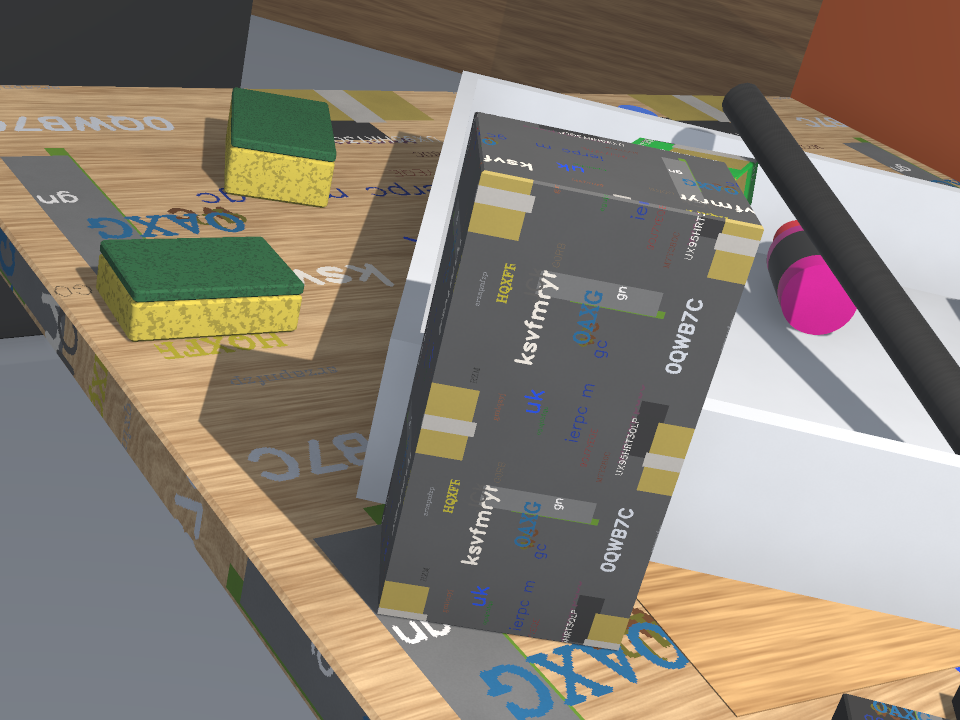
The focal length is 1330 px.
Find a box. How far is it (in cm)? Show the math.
Location: (559, 380)
Opposite edges: (513, 634), (625, 142)
Size in pixels = √((625 − 513)² + (634 − 142)²) = 505 px
Real size ≈ 18.2 cm
Distance from the camera = focal length × real size ÷ size in pixels = 1330 × 18.2 ÷ 505 = 47.9 cm
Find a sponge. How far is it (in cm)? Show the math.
Location: (197, 287)
Opposite edges: (98, 291), (303, 286)
Size in pixels = √((303 − 98)² + (291 − 286)²) = 205 px
Real size ≈ 9.8 cm
Distance from the camera = focal length × real size ÷ size in pixels = 1330 × 9.8 ÷ 205 = 63.6 cm
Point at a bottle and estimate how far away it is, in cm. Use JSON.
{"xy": [806, 283], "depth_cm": 78.2}
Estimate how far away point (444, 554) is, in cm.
47.2
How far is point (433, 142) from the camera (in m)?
0.96
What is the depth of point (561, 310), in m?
0.43
